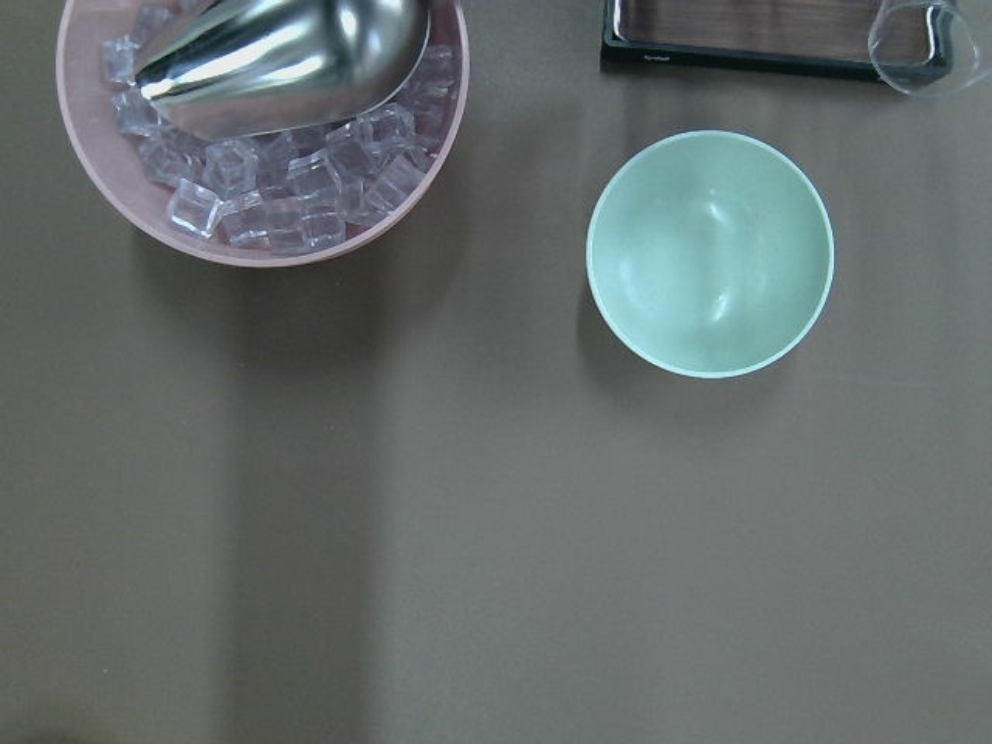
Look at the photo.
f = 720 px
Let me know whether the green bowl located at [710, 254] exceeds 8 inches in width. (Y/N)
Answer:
N
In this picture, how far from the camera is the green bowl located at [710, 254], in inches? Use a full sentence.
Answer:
The camera is separated from the green bowl located at [710, 254] by 17.3 inches.
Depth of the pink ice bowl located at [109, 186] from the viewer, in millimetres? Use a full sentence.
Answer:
Relative to the camera, the pink ice bowl located at [109, 186] sits at a depth of 348 millimetres.
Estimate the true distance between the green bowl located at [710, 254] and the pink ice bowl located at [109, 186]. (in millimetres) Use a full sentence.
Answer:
The direct distance between the green bowl located at [710, 254] and the pink ice bowl located at [109, 186] works out to 332 millimetres.
